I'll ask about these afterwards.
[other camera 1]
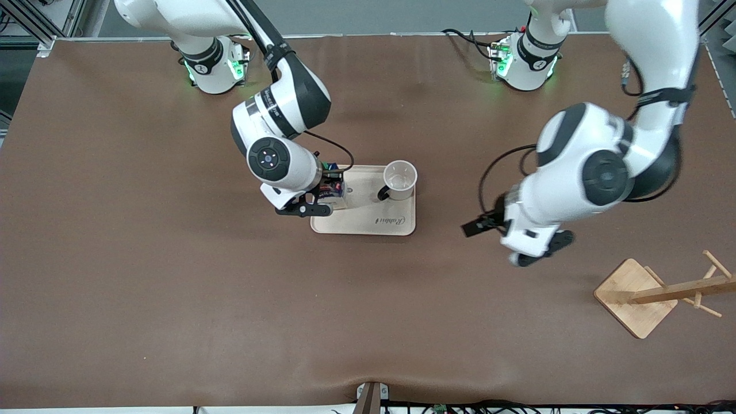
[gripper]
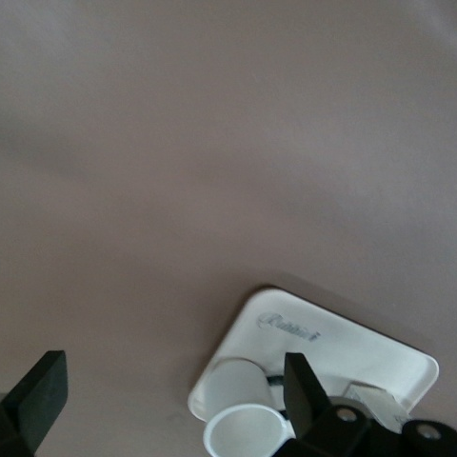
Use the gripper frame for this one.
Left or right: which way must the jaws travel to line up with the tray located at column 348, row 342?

Going by the photo, right.

